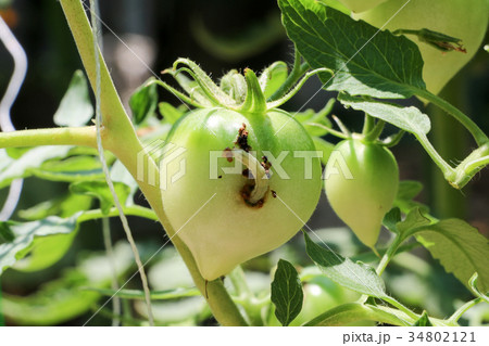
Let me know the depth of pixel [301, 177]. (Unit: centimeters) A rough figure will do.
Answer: 29 centimeters.
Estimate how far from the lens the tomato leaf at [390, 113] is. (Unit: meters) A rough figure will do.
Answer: 0.30 meters.
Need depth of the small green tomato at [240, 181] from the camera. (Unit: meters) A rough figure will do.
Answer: 0.28 meters.
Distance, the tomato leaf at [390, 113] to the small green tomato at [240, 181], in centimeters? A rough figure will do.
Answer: 5 centimeters.
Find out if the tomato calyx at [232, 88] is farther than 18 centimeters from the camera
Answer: Yep.
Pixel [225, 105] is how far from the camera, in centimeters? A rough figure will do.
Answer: 29 centimeters.
